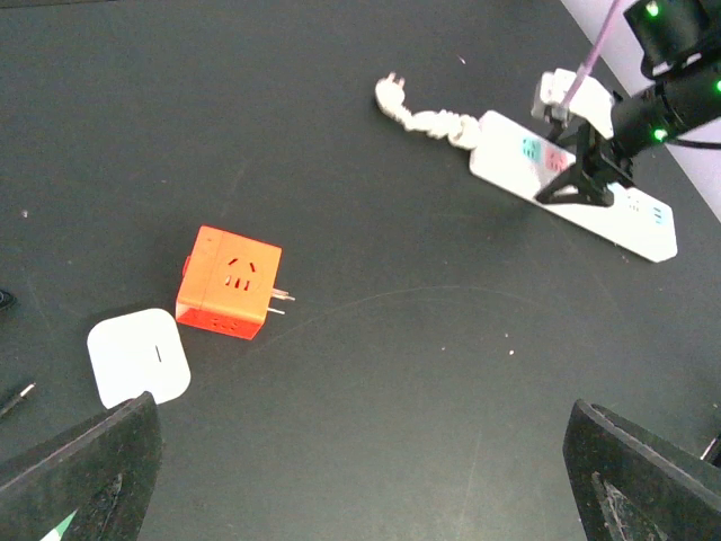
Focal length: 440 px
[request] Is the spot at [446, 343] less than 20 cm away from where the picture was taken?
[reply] no
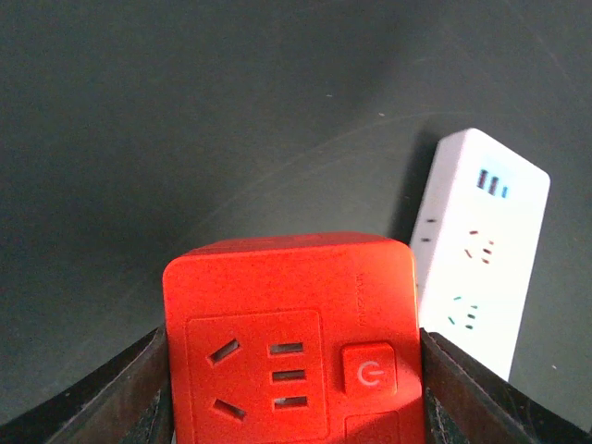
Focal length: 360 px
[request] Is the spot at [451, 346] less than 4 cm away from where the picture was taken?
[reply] no
